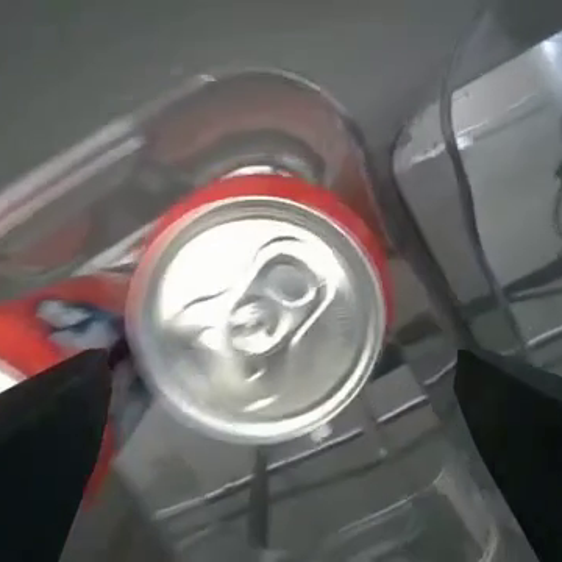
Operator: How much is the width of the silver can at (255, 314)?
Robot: About 0.054 m across.
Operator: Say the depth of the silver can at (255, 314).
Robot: About 0.108 m.
